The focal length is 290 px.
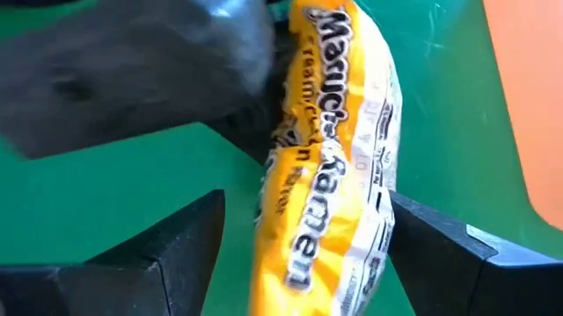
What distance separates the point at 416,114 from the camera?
17.8cm

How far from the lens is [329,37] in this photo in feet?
0.253

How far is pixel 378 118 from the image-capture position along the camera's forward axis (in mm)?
80

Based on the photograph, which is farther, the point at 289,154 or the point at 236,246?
the point at 236,246

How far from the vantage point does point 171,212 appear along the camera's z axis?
0.177m

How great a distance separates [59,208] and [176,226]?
16.1cm

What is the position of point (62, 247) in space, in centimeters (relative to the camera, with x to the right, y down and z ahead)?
(-13.7, 5.6, 17.9)

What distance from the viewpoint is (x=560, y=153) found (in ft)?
0.517

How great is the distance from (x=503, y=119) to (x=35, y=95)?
0.711ft

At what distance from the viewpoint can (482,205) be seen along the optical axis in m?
0.161

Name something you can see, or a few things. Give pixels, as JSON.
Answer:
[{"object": "yellow Maruchan ramen packet", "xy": [330, 167]}]

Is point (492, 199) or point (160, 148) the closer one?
point (492, 199)

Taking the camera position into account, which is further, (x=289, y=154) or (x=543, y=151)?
(x=543, y=151)

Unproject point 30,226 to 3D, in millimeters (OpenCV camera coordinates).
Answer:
(-163, 44, 184)

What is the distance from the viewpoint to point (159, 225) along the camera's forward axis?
77 mm

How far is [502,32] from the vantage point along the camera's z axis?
0.180 metres

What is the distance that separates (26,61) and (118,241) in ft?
0.496

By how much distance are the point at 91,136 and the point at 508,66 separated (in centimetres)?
22.1
